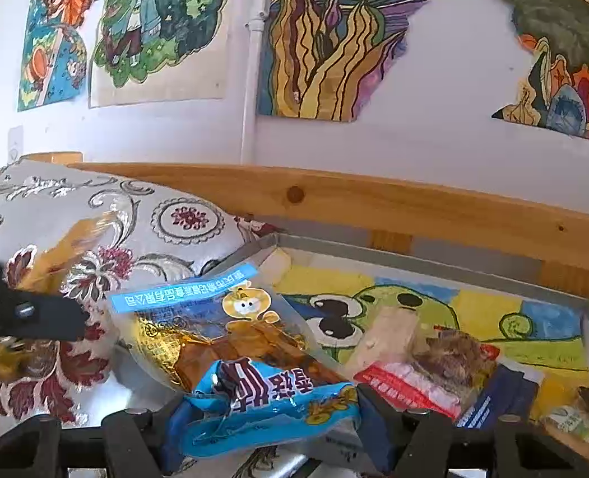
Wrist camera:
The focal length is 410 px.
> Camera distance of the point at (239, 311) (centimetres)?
16.0 cm.
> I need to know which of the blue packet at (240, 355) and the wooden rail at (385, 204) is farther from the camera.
The wooden rail.
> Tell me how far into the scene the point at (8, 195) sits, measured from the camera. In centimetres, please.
37.3 cm.
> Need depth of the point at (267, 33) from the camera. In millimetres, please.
511 mm.
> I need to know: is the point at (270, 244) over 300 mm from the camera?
Yep.
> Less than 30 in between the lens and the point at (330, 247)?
Yep.
